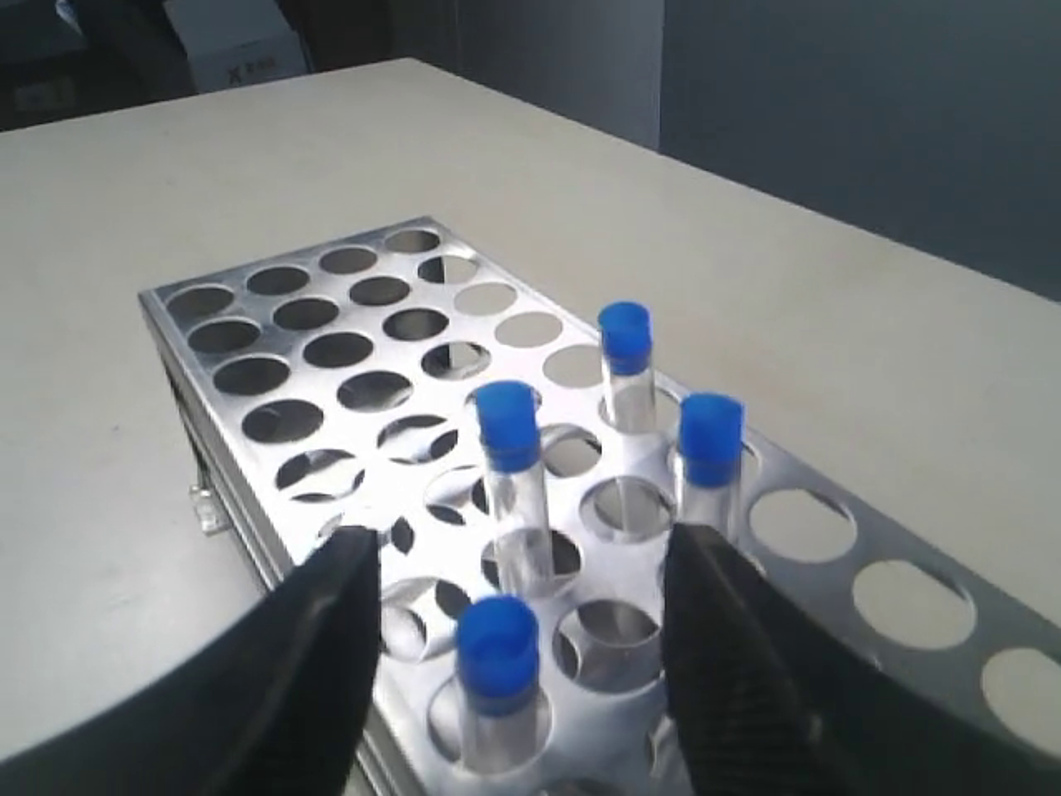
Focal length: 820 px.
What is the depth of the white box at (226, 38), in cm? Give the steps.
Real span ≈ 18.7 cm
Edge pixels: (185, 46), (289, 28)
Span in pixels = √((289 - 185)² + (46 - 28)²) = 106 px
Depth = focal length · real span / span in pixels = 820 · 18.7 / 106 = 144.7 cm
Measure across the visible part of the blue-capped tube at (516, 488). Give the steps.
Real span ≈ 1.2 cm
Edge pixels: (487, 492), (544, 486)
Span in pixels = √((544 - 487)² + (492 - 486)²) = 57 px
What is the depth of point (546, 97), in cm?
134.9
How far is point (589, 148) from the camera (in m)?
0.634
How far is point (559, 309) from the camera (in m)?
0.259
